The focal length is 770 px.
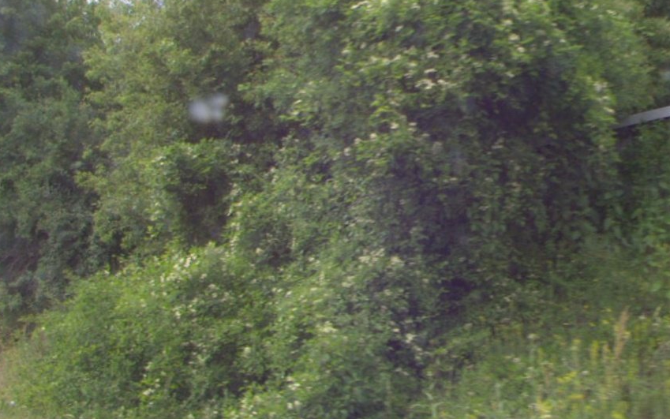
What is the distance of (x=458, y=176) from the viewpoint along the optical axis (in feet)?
24.0

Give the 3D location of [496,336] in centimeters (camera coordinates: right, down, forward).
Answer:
(173, 130, 809)

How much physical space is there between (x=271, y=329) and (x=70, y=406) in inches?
117

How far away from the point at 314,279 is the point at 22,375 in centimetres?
505

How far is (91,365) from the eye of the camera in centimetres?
956

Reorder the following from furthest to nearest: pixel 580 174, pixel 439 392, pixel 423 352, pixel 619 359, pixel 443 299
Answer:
pixel 580 174 → pixel 443 299 → pixel 423 352 → pixel 439 392 → pixel 619 359

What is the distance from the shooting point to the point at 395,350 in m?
8.22

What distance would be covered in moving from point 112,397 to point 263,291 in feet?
6.91

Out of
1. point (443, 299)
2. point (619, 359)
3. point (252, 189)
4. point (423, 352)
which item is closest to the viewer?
point (619, 359)

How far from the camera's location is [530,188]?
814 cm

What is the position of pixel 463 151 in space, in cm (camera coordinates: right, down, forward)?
(121, -52, 722)

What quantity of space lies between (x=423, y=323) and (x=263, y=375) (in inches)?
80.8

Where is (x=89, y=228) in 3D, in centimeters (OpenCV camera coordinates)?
(-469, 38, 1539)

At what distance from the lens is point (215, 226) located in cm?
1169

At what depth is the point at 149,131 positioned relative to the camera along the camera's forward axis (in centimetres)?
1253

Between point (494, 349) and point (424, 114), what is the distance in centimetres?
230

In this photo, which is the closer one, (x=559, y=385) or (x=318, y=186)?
(x=559, y=385)

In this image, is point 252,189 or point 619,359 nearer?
point 619,359

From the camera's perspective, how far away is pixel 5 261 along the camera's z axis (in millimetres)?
16415

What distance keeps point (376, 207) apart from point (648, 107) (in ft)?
13.8

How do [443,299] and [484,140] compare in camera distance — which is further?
[443,299]

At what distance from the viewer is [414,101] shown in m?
7.01

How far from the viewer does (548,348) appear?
721 cm
